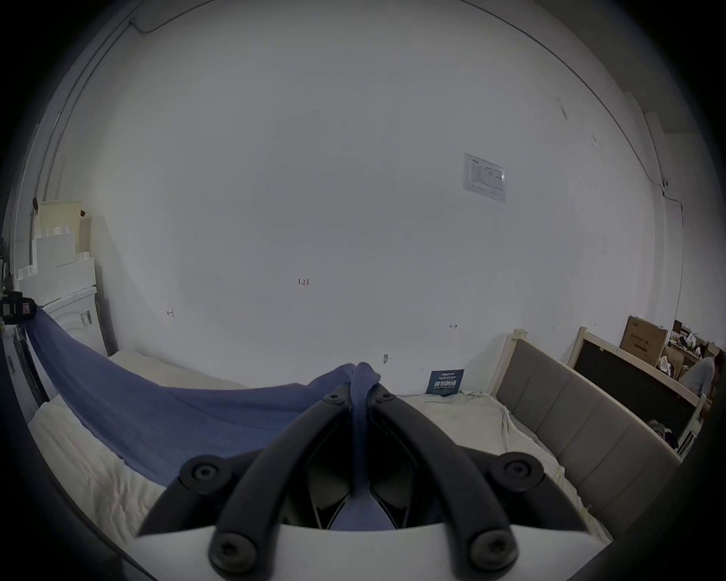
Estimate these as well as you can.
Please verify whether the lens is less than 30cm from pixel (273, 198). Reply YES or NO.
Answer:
NO
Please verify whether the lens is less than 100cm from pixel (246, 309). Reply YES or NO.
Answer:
YES
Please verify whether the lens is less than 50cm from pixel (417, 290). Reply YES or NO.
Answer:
NO
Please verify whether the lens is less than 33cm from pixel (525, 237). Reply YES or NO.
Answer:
NO
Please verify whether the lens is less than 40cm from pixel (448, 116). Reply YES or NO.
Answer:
NO
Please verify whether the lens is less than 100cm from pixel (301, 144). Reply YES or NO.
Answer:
YES
